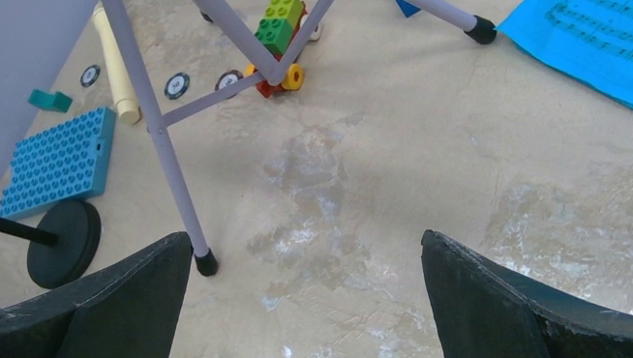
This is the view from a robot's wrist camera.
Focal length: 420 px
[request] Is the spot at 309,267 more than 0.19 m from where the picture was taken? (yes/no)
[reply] yes
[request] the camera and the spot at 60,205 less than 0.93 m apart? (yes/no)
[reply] yes
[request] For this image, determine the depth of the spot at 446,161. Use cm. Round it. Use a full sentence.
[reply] The spot at 446,161 lies at roughly 36 cm from the camera.
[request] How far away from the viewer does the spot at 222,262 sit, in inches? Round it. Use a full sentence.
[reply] The estimated depth of the spot at 222,262 from the camera is 16 in.
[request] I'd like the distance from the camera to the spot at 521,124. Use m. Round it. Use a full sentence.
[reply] The spot at 521,124 has a depth from the camera of 0.34 m.
